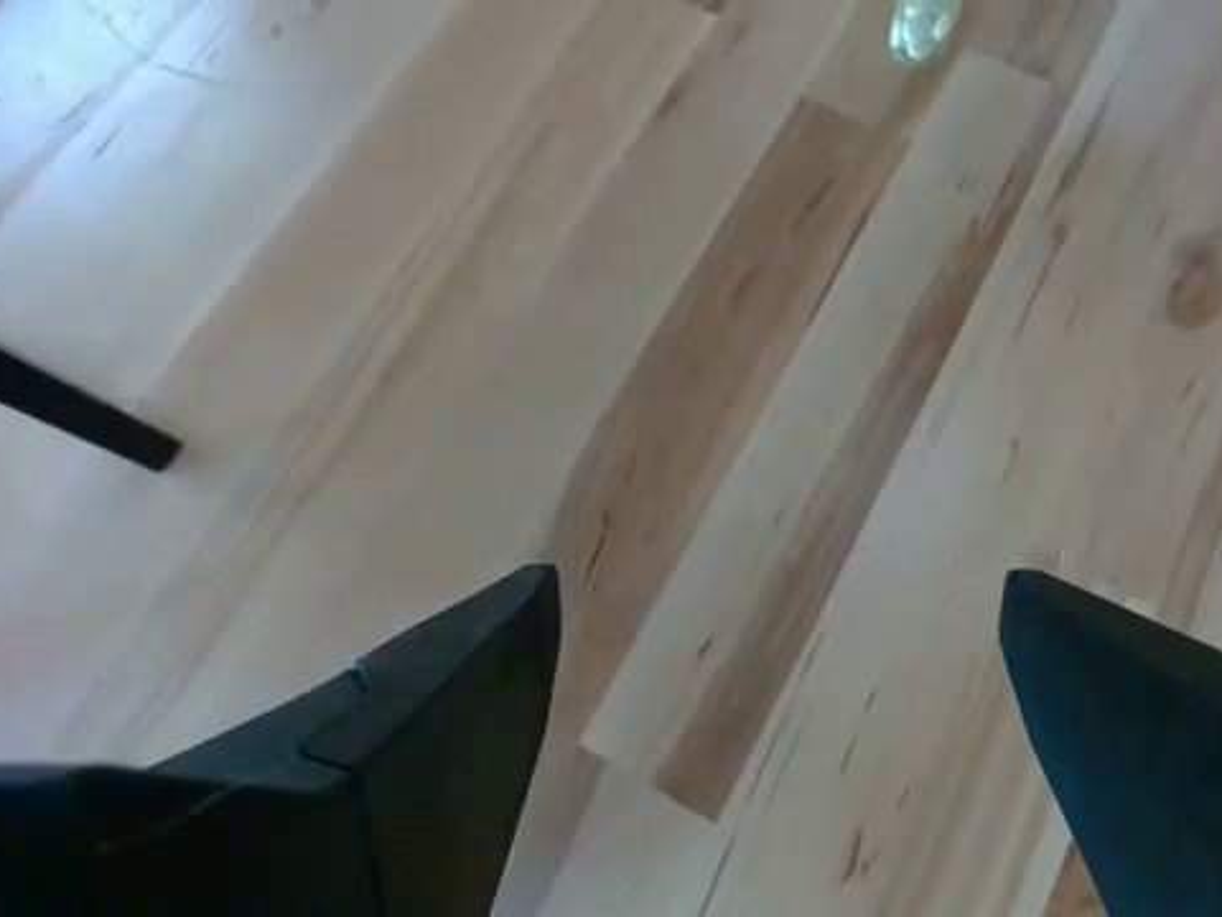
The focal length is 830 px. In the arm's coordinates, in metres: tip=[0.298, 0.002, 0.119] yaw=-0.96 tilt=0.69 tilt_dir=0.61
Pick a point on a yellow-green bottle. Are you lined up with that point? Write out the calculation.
Yellow-green bottle: pixel (925, 49)
Where the gripper would land if lowered vertically: (759, 688)
Offset right in the picture ≈ 0.063 m
Offset up in the picture ≈ 0.224 m
Picture right, in the arm's axes = (cos(yaw), sin(yaw)) = (cos(-0.96), sin(-0.96)) = (0.574, -0.819)
Picture up, in the arm's axes = (-sin(yaw), cos(yaw)) = (0.819, 0.574)
Move = offset right × picture right + offset up × picture up = 0.063 × (0.574, -0.819) + 0.224 × (0.819, 0.574) = (0.220, 0.077) m
New position = tip + move = (0.298, 0.002) + (0.220, 0.077) = (0.518, 0.079) m
Distance to move = √(0.220² + 0.077²) = 0.233 m
Lined up (within 0.02 m)? 0.233 ≥ 0.02, so no
